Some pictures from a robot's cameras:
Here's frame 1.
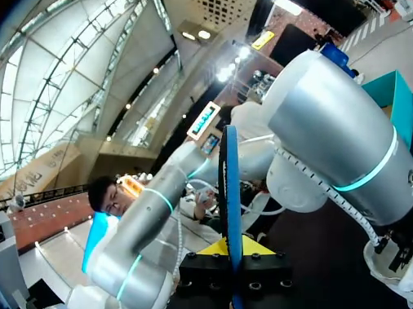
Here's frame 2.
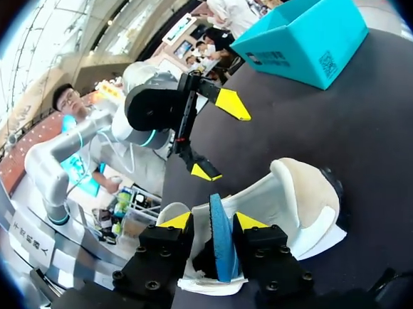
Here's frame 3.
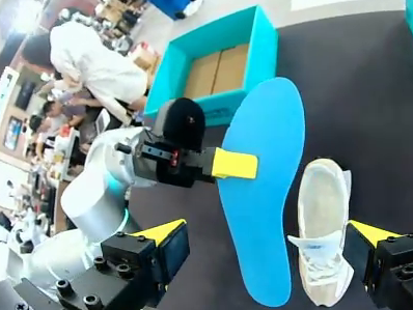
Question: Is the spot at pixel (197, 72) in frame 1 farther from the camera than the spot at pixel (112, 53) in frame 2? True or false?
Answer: True

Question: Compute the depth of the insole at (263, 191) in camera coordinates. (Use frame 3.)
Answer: 0.19 m

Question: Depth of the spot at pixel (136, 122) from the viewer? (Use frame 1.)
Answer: 6.20 m

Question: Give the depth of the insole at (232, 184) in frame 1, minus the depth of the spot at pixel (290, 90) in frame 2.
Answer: -0.19 m

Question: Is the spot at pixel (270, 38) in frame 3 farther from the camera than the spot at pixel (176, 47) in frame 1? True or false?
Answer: False

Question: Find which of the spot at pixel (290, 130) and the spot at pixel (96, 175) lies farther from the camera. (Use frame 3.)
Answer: The spot at pixel (96, 175)

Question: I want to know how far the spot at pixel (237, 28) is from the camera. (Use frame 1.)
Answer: 5.23 m

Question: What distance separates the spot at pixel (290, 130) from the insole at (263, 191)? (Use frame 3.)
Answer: 0.06 m

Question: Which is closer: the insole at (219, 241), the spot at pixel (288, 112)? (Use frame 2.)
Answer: The insole at (219, 241)

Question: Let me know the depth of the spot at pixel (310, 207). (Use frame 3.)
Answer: 0.35 m

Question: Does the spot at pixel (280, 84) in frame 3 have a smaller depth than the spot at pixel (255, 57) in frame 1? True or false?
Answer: True

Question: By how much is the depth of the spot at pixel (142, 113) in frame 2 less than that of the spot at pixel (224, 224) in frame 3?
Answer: 0.35 m

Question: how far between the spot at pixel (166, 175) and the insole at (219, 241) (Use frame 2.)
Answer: 0.68 m

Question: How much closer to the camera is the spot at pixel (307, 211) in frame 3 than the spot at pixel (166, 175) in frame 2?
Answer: 0.38 m

